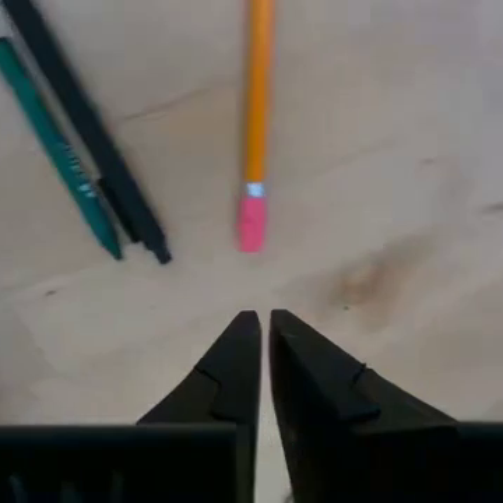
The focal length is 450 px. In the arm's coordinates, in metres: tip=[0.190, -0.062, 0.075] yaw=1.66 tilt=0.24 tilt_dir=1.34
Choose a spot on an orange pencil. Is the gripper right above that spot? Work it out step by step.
Orange pencil: pixel (252, 211)
Spot straight below the gripper: (195, 217)
Gap right in the picture ≈ 0.022 m
Gap up in the picture ≈ 0.004 m
Picture right, in the arm's axes = (cos(yaw), sin(yaw)) = (cos(1.66), sin(1.66)) = (-0.089, 0.996)
Picture up, in the arm's axes = (-sin(yaw), cos(yaw)) = (-0.996, -0.089)
Move = gap right × picture right + gap up × picture up = 0.022 × (-0.089, 0.996) + 0.004 × (-0.996, -0.089) = (-0.006, 0.022) m
New position = tip + move = (0.190, -0.062) + (-0.006, 0.022) = (0.184, -0.040) m
Distance to move = √((-0.006)² + 0.022²) = 0.023 m
Lined up (within 0.02 m)? 0.023 ≥ 0.02, so no
